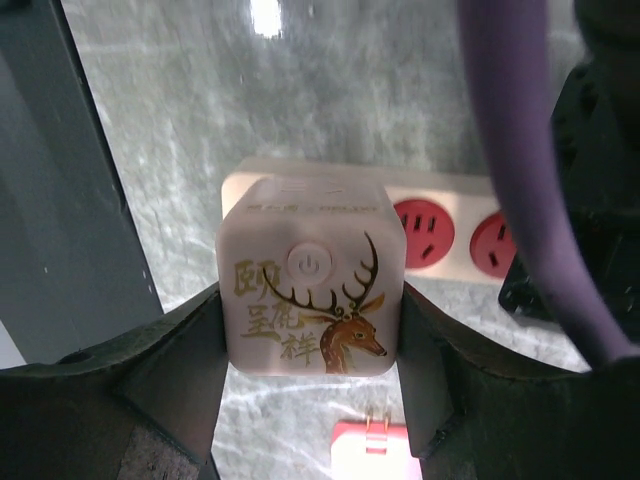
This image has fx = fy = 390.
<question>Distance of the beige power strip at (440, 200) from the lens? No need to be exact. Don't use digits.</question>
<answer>Eighteen centimetres</answer>
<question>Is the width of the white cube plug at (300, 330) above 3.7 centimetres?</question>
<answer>Yes</answer>
